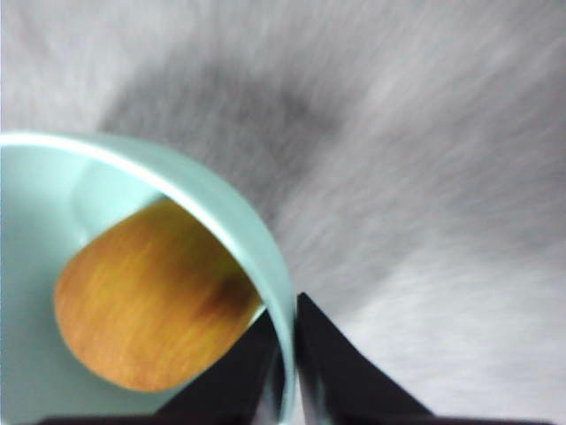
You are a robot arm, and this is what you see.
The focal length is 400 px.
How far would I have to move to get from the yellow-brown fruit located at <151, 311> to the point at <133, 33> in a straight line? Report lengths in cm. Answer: I'd say 8.9 cm.
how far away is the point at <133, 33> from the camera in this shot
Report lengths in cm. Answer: Maybe 13.0 cm.
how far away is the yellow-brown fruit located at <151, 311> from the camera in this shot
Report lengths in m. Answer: 0.104 m or so.
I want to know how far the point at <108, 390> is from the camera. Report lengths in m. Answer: Roughly 0.142 m from the viewpoint.
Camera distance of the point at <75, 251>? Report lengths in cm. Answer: Depth: 14.6 cm.
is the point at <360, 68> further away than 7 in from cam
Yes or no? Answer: No
